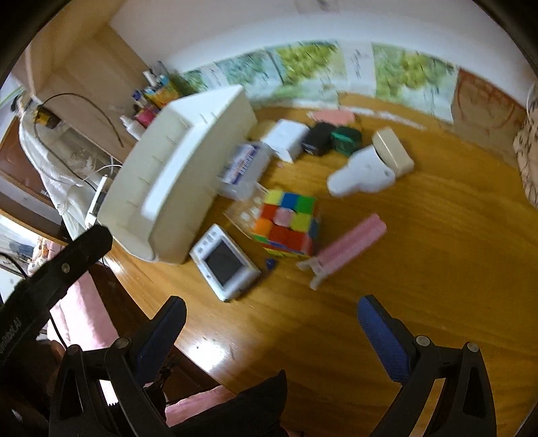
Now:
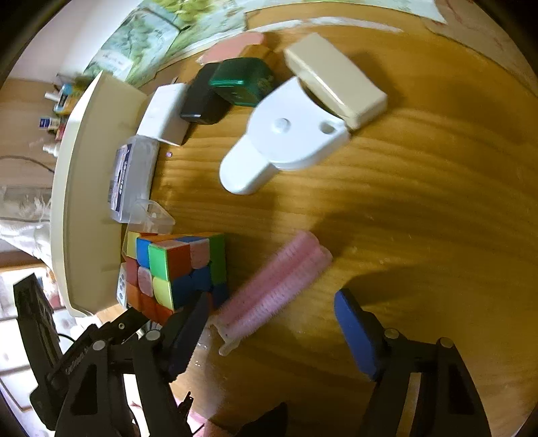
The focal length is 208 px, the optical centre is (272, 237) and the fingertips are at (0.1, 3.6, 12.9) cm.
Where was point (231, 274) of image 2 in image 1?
[321, 239]
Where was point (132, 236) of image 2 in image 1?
[275, 193]
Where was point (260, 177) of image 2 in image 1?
[350, 190]
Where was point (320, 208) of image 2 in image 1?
[378, 211]
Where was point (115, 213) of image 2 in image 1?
[230, 185]
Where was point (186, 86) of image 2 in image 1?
[308, 128]
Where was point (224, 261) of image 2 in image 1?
[320, 228]
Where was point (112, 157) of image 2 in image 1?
[230, 148]
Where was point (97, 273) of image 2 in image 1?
[180, 227]
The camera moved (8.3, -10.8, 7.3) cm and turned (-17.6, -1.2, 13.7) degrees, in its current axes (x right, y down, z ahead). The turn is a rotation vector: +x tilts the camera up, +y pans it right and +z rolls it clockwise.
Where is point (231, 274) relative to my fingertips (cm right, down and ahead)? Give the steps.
In image 1: (321, 239)
Lens distortion: small
Corrected for the turn = (321, 239) rotated by (17.6, 1.2, -13.7) degrees = (320, 160)
Parallax in y = 160 - 274 = -114 px
Pixels from centre = 160 - 237 = -77 px
Depth = (focal length * move down - pixels from centre * move ahead) / parallax = (208 * (-10.8) - (-77) * 7.3) / (-114) = (-2246.4 - (-562.1)) / (-114) = -1684.3 / (-114) = 14.8 cm
Right of the camera = (x - centre x) * depth / focal length = (231 - 272) * 14.8 / 208 = -2.9 cm
Down from the camera = (y - centre y) * depth / focal length = (274 - 237) * 14.8 / 208 = 2.6 cm
Offset = (right, down, depth) - fingertips = (-2.9, 2.6, 14.8) - (0.1, 3.6, 12.9) = (-3.0, -1.0, 1.9) cm
Between the fingers? no
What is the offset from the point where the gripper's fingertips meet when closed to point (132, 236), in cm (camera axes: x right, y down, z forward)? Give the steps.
In image 1: (275, 193)
Lens distortion: too large to triangulate
Estimated depth ≈ 11.5 cm
Right of the camera ≈ -9.3 cm
Down from the camera ≈ -0.1 cm
Offset = (right, down, depth) - fingertips = (-9.3, -0.1, 11.5) - (0.1, 3.6, 12.9) = (-9.4, -3.7, -1.4) cm
Between the fingers? no
